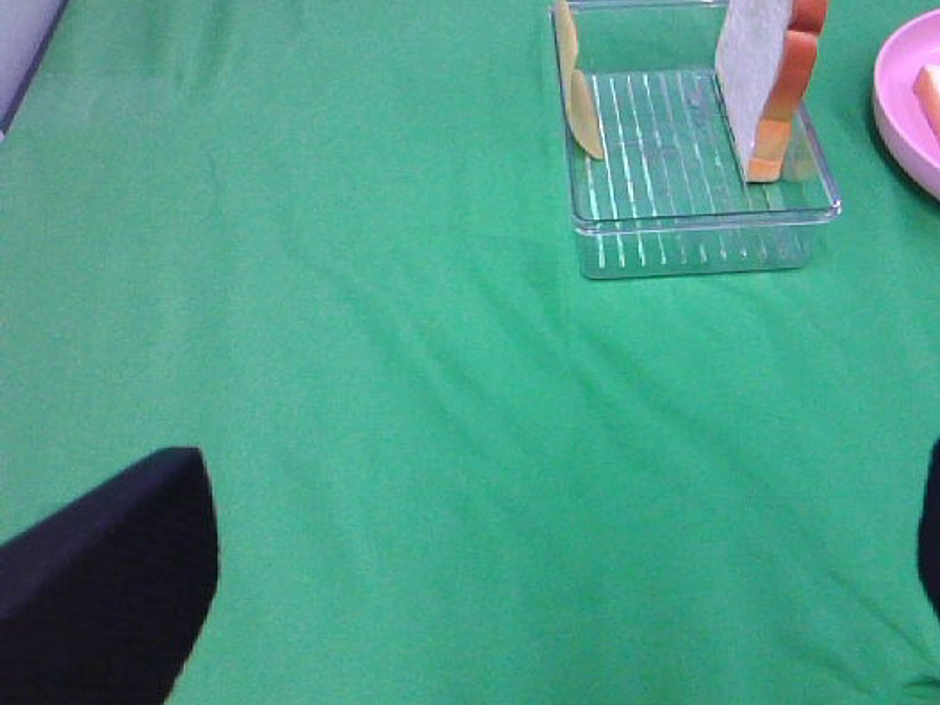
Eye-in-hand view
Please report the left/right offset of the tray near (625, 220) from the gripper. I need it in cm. 3.4 cm to the right, roughly.
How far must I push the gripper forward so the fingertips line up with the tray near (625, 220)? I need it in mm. It's 320 mm.
